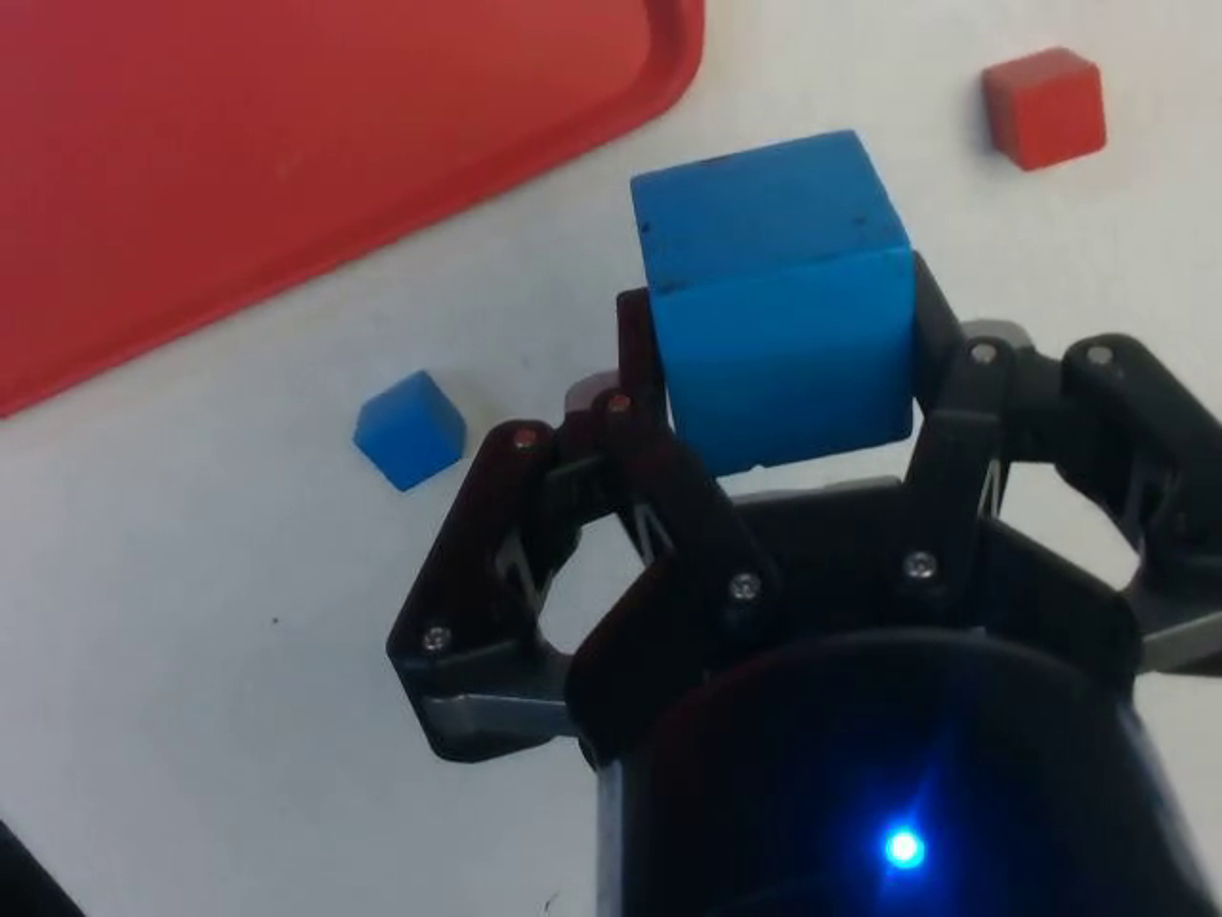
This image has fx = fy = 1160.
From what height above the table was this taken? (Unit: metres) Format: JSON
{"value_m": 0.407}
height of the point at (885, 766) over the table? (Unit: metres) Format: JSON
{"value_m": 0.330}
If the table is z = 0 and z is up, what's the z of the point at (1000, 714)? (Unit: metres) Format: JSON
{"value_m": 0.325}
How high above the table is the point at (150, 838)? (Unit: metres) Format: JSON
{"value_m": 0.000}
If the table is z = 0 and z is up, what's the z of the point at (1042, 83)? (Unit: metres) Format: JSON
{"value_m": 0.031}
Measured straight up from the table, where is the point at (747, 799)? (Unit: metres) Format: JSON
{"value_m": 0.330}
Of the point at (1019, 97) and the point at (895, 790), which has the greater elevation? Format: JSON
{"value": "point at (895, 790)"}
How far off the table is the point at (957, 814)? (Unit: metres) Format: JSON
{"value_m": 0.335}
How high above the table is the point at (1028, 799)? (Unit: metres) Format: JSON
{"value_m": 0.335}
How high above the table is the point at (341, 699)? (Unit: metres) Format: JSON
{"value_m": 0.000}
